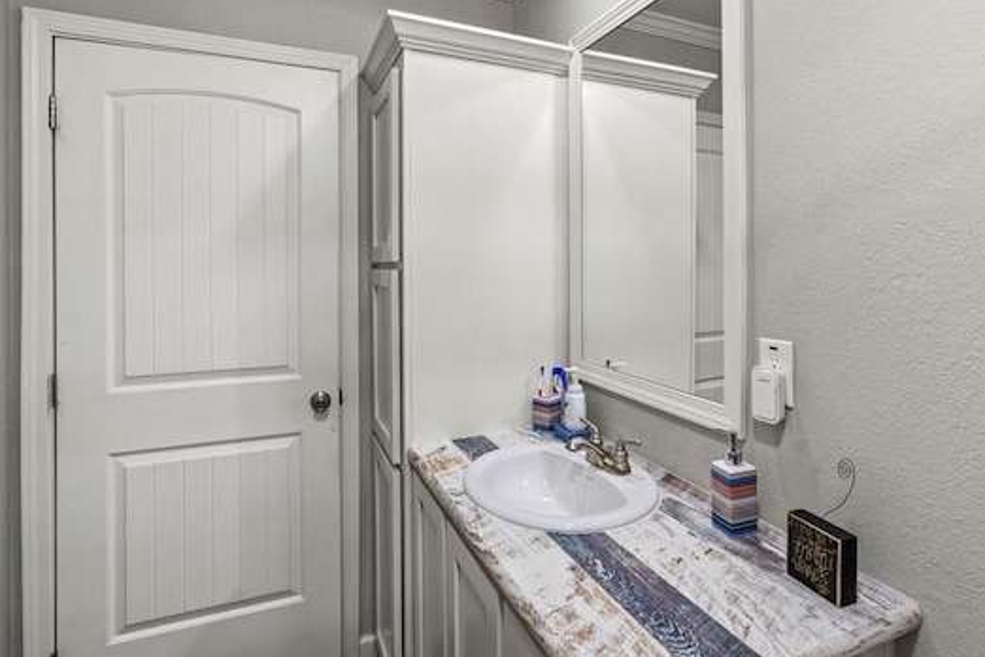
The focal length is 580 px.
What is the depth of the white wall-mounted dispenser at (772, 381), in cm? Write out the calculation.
Edge pixels: (772, 337), (771, 425)
True size ~ 16.7 cm
Size in pixels = sqrt((772 - 771)**2 + (425 - 337)**2) = 88 px
Depth = focal length * true size / size in pixels = 580 * 16.7 / 88 = 110.1 cm
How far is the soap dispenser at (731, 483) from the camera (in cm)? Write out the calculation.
Edge pixels: (732, 434), (735, 534)
True size ~ 19.0 cm
Size in pixels = sqrt((735 - 732)**2 + (534 - 434)**2) = 100 px
Depth = focal length * true size / size in pixels = 580 * 19.0 / 100 = 110.2 cm
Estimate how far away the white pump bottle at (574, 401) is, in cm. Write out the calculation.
Edge pixels: (576, 367), (573, 434)
True size ~ 18.9 cm
Size in pixels = sqrt((576 - 573)**2 + (434 - 367)**2) = 67 px
Depth = focal length * true size / size in pixels = 580 * 18.9 / 67 = 163.6 cm
